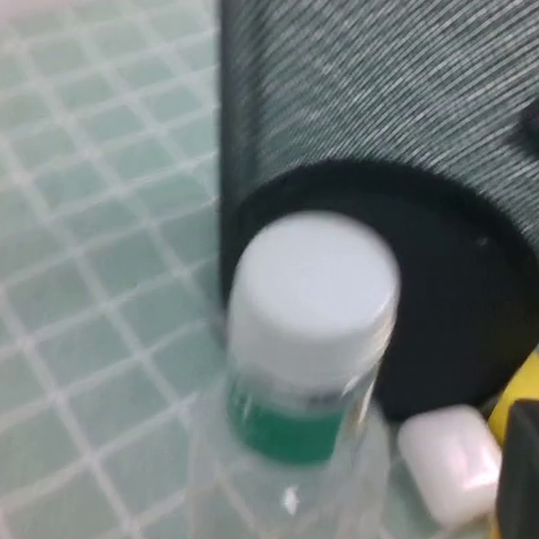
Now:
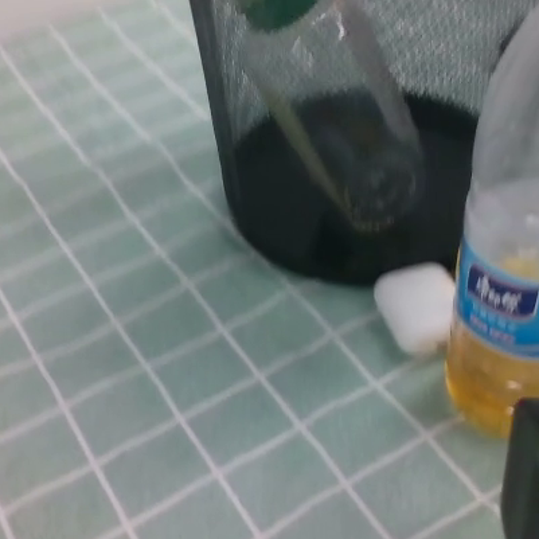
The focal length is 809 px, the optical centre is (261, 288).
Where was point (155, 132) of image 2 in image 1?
[130, 188]
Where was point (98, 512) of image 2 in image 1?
out of view
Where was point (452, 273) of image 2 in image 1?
[486, 420]
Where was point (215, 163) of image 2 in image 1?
[203, 237]
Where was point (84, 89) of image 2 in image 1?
[42, 120]
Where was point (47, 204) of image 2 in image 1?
[1, 278]
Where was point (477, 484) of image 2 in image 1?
out of view
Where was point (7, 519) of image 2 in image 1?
out of view
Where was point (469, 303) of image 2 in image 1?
out of view
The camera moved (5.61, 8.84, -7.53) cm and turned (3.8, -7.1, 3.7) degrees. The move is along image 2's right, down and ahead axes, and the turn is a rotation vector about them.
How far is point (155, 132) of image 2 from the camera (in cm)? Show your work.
Match in image 1: (130, 188)
Lens distortion: small
Without the rotation = (130, 188) rotated by (-3.8, 7.1, -3.7) degrees = (227, 248)
Parallax in y = 248 − 132 = 116 px
Pixels from centre = 248 − 288 = -40 px
Depth = (focal length × move down − pixels from centre × move ahead) ÷ parallax = (809 × 8.84 − (-40) × (-7.53)) ÷ 116 = (7151.56 − 301.2) ÷ 116 = 6850.36 ÷ 116 = 59.1 cm
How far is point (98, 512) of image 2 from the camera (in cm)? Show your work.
Match in image 1: out of view, so can't triangulate
Estimated depth ≈ 38.0 cm
